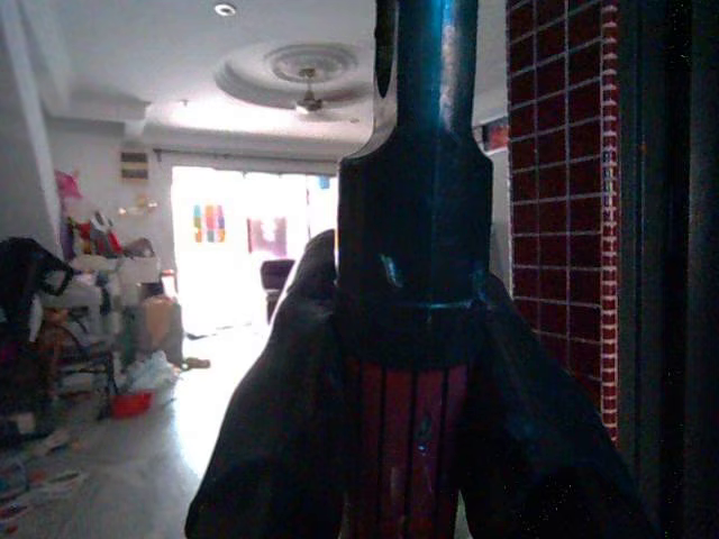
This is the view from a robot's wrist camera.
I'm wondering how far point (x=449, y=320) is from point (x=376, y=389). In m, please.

0.014

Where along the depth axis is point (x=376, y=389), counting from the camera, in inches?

2.5

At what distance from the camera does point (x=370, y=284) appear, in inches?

2.4

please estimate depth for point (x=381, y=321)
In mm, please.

62

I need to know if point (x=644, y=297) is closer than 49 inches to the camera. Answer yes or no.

yes

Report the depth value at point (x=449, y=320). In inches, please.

2.4

